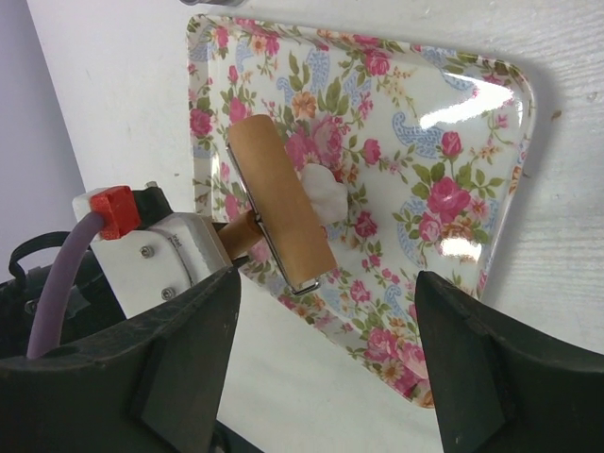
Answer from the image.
more distant: the spot at pixel (595, 18) or the spot at pixel (35, 120) = the spot at pixel (35, 120)
more distant: the spot at pixel (77, 140) or the spot at pixel (555, 22) = the spot at pixel (77, 140)
the spot at pixel (5, 68) camera depth = 29.4 inches
